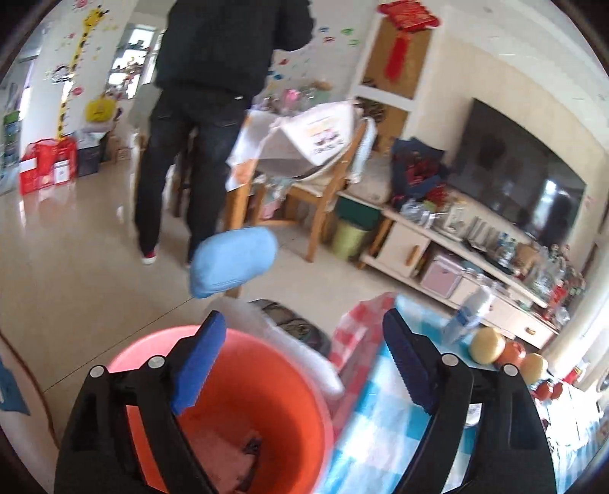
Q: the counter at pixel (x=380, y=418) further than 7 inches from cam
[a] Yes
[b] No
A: a
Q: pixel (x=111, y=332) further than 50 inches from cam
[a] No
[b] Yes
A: a
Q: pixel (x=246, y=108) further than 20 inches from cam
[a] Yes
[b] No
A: a
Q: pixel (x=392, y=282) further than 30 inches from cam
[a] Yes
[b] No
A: a
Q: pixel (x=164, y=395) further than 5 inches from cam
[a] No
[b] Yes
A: a
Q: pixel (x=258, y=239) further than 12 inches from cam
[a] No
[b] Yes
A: b
